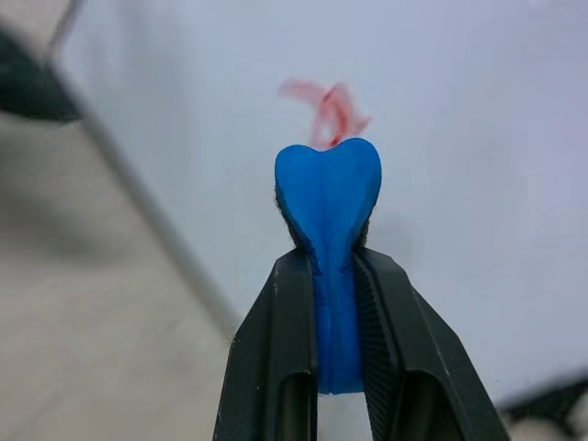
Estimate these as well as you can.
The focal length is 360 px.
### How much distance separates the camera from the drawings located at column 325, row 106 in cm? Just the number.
15.8

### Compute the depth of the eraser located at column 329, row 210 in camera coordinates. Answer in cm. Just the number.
9.8

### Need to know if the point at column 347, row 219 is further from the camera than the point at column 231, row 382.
yes

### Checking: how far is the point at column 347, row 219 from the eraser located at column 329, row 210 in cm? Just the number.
0.6

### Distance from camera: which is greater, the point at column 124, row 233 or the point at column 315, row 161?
point at column 124, row 233

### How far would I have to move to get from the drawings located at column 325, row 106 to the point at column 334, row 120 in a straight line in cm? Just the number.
0.8

